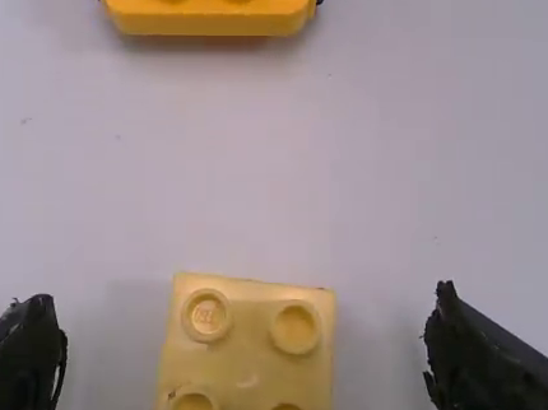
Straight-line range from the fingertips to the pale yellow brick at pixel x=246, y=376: 0.9cm.
